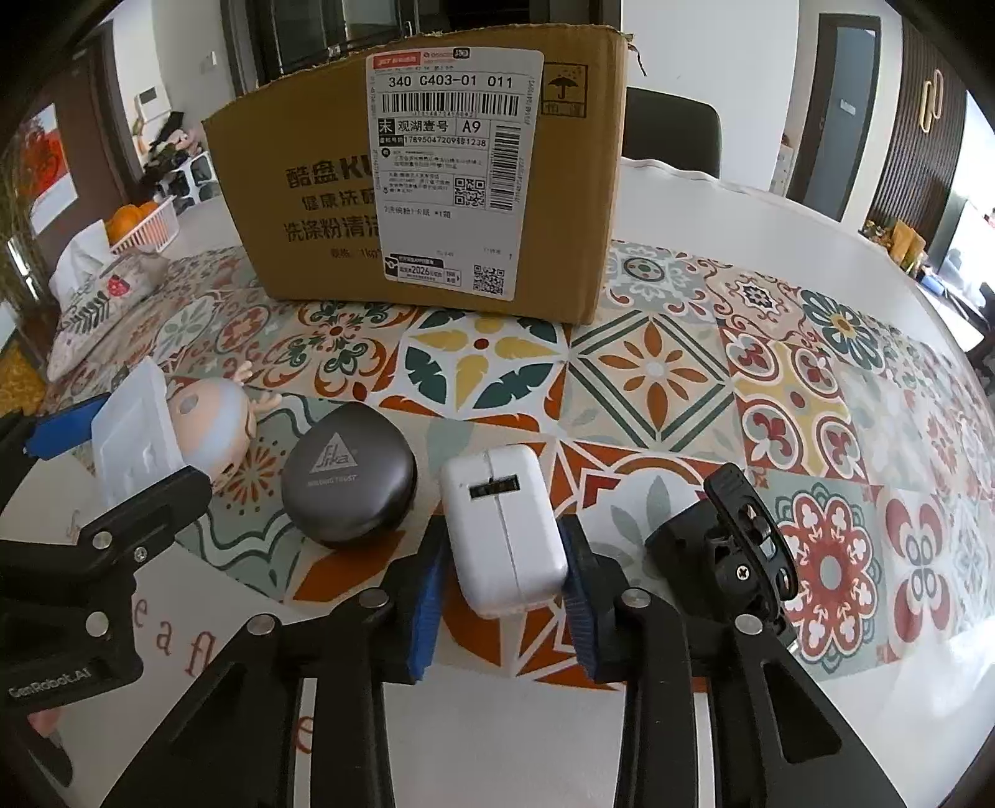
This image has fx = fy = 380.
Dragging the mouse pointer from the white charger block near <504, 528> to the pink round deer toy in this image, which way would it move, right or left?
left
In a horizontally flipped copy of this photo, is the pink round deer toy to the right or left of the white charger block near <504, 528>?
right
